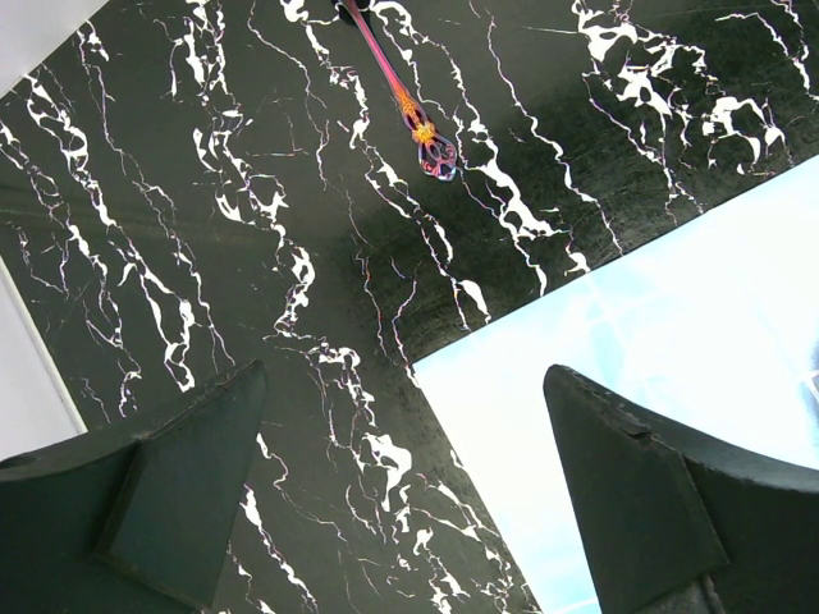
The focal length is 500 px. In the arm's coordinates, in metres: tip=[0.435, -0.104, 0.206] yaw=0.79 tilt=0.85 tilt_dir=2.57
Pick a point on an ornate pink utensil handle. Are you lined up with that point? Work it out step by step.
Ornate pink utensil handle: at (413, 114)
Where the gripper would land if it went straight down: (475, 330)
Gap right in the image: about -0.042 m
Gap up in the image: about 0.143 m
Image right, in the arm's axes = (cos(yaw), sin(yaw)) = (cos(0.79), sin(0.79)) = (0.704, 0.710)
Image up, in the arm's axes = (-sin(yaw), cos(yaw)) = (-0.710, 0.704)
Move = gap right * image right + gap up * image up = -0.042 * (0.704, 0.710) + 0.143 * (-0.710, 0.704) = (-0.131, 0.071) m
Goal = tip + move = (0.435, -0.104) + (-0.131, 0.071) = (0.304, -0.033) m
Length of the move = sqrt((-0.131)^2 + 0.071^2) = 0.149 m
Lined up (within 0.02 m)? 0.149 >= 0.02, so no
